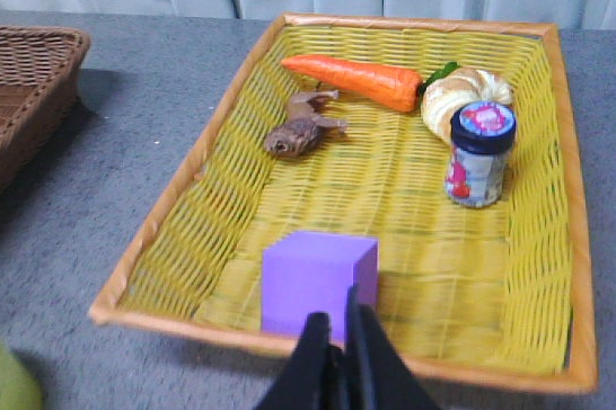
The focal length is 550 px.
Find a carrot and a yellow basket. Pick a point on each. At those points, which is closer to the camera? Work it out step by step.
Carrot: at (388, 85), depth ~ 53.0 cm
Yellow basket: at (486, 293), depth ~ 40.5 cm
Comparison: 40.5 < 53.0
Closer: yellow basket
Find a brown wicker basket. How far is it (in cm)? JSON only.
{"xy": [25, 64], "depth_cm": 61.9}
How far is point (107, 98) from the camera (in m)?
0.624
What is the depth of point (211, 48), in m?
0.684
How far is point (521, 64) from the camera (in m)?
0.543
